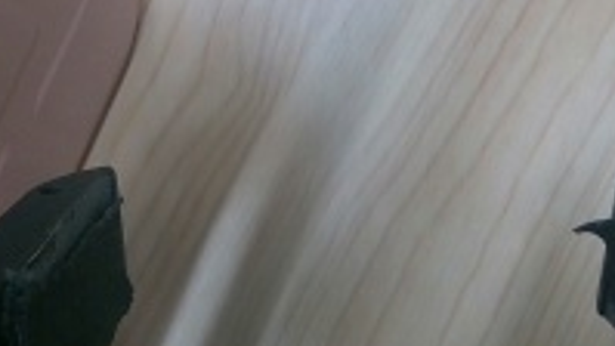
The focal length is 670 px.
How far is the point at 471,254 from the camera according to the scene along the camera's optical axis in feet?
0.401

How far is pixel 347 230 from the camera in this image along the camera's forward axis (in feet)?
0.422

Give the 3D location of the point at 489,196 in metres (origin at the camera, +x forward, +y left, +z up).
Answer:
(0.124, -0.034, -0.004)

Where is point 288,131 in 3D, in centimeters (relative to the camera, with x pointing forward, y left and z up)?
(13.6, 0.4, 0.8)

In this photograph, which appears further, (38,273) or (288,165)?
(288,165)

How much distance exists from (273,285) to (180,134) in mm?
38

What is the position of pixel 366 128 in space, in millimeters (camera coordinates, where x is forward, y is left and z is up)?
(132, -11, 9)

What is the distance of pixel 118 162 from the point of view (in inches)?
5.66

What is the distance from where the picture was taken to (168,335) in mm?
133

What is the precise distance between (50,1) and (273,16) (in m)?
0.044

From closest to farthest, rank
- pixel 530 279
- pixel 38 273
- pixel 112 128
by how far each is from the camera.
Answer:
pixel 38 273 < pixel 530 279 < pixel 112 128

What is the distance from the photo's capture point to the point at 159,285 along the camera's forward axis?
5.36 inches

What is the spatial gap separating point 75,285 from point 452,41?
0.274ft

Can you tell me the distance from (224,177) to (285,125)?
1.6cm

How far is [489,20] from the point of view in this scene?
0.130 meters

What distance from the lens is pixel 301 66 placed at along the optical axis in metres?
0.138

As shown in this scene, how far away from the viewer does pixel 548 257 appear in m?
0.119

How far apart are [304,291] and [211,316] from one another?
2.0 cm

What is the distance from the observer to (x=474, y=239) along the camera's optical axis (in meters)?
0.123

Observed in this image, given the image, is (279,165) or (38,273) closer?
(38,273)

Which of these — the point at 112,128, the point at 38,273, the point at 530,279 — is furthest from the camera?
the point at 112,128

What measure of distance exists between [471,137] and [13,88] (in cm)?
8.2

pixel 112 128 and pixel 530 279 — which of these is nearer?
pixel 530 279
